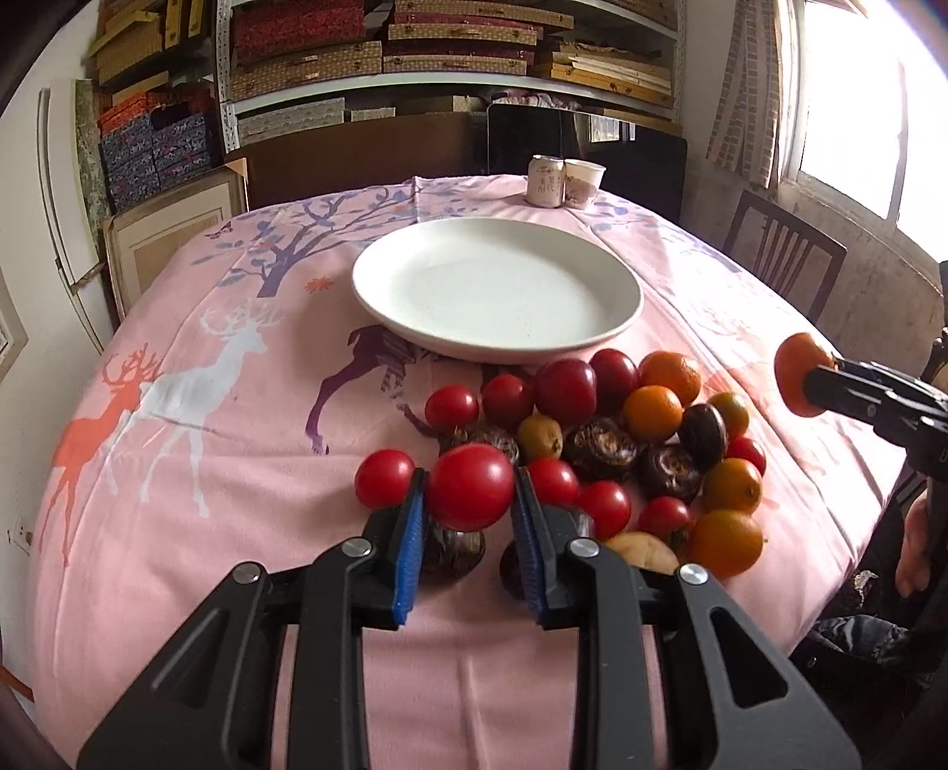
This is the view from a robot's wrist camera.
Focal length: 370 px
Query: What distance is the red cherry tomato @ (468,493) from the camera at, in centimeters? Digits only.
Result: 10.6
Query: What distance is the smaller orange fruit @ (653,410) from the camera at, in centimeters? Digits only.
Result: 18.8
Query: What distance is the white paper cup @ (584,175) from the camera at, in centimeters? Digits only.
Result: 52.3
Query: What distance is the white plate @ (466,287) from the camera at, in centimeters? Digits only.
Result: 33.1
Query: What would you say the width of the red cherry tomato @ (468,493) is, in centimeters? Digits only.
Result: 2.7
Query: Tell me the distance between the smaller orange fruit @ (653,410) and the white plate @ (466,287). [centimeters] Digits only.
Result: 20.8
